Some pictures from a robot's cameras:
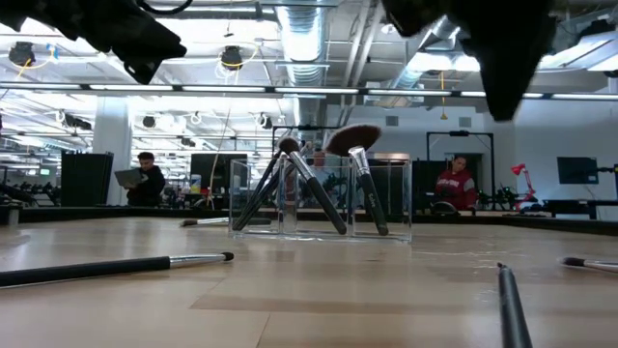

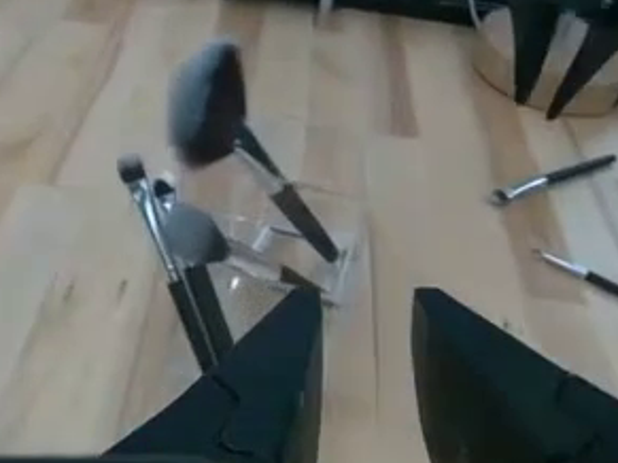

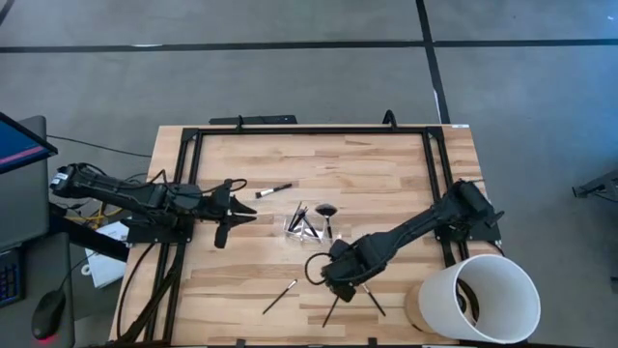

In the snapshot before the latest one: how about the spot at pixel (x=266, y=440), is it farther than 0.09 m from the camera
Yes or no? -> no
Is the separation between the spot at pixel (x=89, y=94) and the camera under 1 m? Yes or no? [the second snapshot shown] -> yes
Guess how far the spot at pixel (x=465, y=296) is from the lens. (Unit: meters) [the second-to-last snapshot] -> ~0.418 m
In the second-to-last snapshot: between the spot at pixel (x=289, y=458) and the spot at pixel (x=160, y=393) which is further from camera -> the spot at pixel (x=160, y=393)
